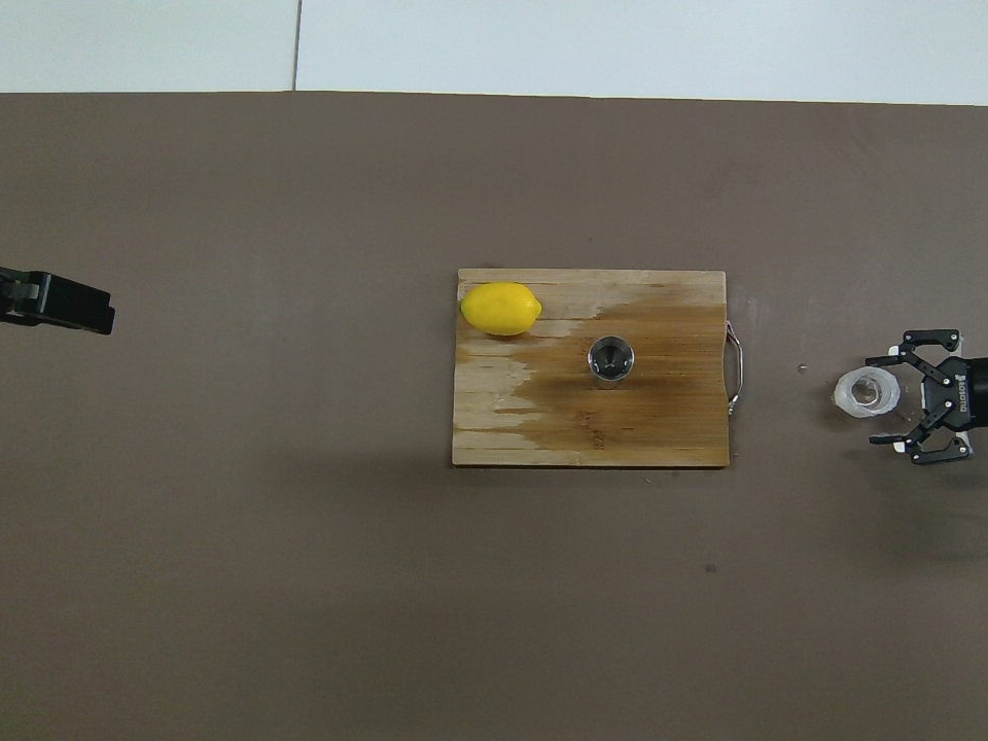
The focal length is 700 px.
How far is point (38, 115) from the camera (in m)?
0.930
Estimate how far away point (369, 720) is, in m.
0.821
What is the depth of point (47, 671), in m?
0.818
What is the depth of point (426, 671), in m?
0.826
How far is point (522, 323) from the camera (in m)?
0.829
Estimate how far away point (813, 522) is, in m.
0.859
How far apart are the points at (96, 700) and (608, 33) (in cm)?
103.5
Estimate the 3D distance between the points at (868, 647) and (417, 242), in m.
0.743
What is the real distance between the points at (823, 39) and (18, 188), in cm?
107.6
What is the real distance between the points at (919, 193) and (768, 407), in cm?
34.7
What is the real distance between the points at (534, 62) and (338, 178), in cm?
30.2
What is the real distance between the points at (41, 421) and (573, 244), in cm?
68.6
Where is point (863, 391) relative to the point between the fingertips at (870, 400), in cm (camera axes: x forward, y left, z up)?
2.2, -0.1, 1.0
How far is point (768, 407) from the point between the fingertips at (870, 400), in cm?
11.9
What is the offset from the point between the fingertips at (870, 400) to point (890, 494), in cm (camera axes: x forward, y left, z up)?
2.3, -3.4, -11.5
